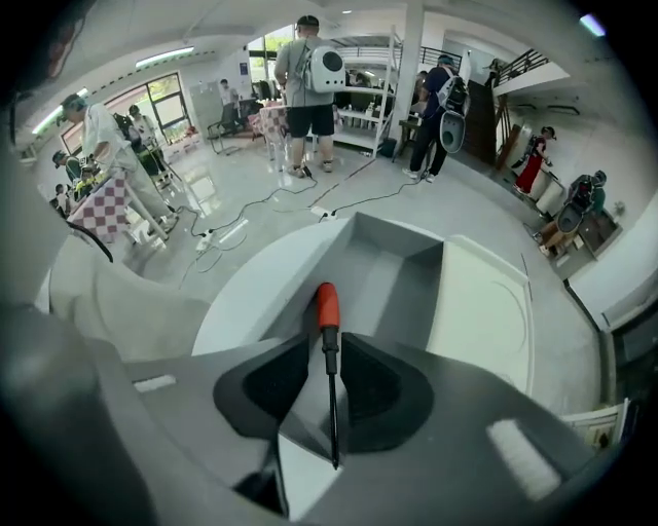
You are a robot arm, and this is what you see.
**camera distance: the spot at (x=454, y=177) less than the spot at (x=330, y=137)? Reply YES or NO.**
NO.

**From this vantage point, how far off is the spot at (x=371, y=191)? Round it.**
About 1.6 meters from the camera.

**which one is more distant the spot at (x=208, y=296) or the spot at (x=200, y=175)**
I think the spot at (x=200, y=175).

